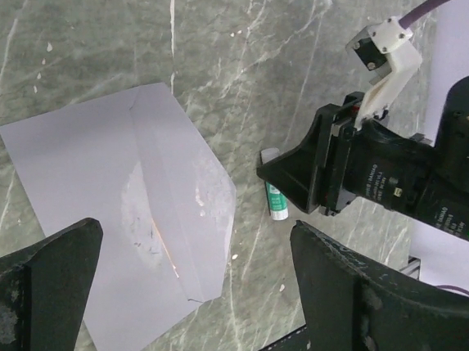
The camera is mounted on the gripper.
The left/right displacement of the grey paper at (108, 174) relative to the tool tip is 2.9 inches left.
Compared with the jaws, the letter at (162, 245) is off to the left.
The along-axis distance from the fingertips to the letter works out to 3.1 inches.
Measured along the approach axis, the fingertips are short of the grey paper by 3.9 inches.
